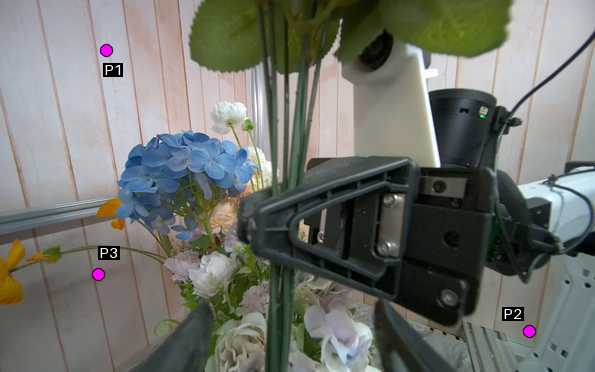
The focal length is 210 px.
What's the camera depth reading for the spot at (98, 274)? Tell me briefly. About 48.2cm.
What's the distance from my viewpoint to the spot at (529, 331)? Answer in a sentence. It's 55.6cm away.
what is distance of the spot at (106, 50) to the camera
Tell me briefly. 47.8cm, roughly.
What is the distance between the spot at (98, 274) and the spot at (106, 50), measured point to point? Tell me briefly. Just about 48.1cm.
